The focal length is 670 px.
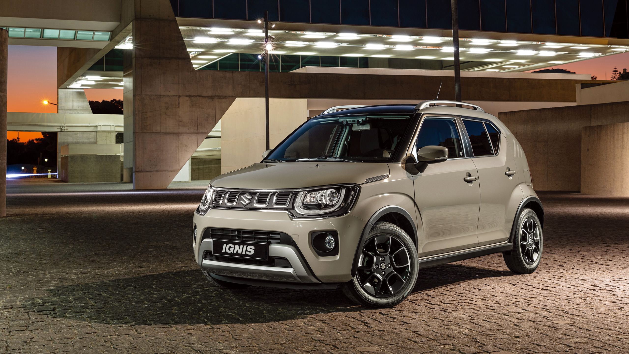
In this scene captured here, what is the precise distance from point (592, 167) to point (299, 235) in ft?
74.9

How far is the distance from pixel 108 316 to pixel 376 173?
2.58m

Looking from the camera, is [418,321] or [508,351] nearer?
[508,351]

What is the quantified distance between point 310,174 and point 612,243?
22.5 ft

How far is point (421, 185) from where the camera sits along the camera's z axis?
6.11 metres

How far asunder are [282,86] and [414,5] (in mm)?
8868

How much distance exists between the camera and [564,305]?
599 centimetres

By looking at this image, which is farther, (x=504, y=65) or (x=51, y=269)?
(x=504, y=65)

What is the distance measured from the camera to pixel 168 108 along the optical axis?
35.3 metres

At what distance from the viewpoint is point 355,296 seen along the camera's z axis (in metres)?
5.63

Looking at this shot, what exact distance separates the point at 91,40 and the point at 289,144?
3615cm

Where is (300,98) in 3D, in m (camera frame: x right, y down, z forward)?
(-0.82, -4.55, 38.69)

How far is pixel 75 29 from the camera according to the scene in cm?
3697

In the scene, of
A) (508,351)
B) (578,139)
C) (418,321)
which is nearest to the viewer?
(508,351)

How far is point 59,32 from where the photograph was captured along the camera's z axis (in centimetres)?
3822

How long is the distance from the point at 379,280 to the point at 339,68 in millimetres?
34396

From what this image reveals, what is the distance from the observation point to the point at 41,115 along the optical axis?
66188 mm

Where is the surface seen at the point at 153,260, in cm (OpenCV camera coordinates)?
(-216, 112, 895)

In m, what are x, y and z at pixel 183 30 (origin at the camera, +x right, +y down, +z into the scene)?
(-7.11, -7.96, 36.16)

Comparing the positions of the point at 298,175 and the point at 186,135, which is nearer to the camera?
the point at 298,175

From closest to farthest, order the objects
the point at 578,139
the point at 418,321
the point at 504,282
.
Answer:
1. the point at 418,321
2. the point at 504,282
3. the point at 578,139

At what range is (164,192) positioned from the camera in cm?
3127

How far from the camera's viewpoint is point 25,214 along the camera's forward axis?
17.7 meters
